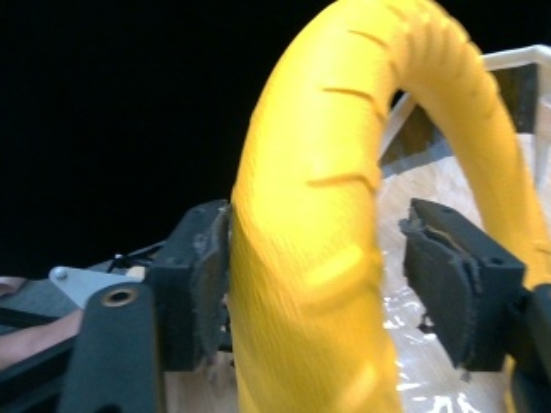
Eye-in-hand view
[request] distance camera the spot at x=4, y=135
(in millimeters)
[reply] 1055
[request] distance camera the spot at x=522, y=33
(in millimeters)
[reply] 1127
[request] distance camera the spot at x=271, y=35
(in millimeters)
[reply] 1004
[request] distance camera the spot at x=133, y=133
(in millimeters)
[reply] 1110
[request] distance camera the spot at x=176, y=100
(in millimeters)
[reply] 1070
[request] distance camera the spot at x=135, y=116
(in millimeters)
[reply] 1081
